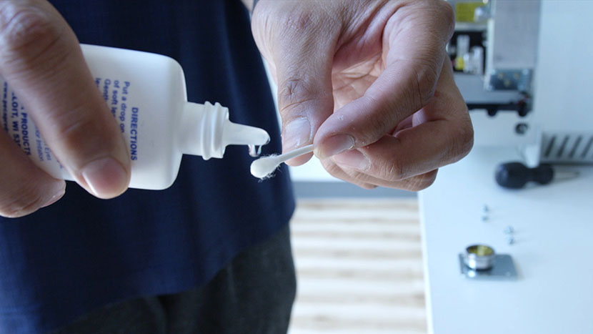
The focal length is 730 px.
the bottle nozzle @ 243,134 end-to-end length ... 0.6 inches.
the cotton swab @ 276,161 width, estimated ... 0.2 inches.
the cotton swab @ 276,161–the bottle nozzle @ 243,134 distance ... 0.6 inches.
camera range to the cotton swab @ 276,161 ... 10.3 inches.
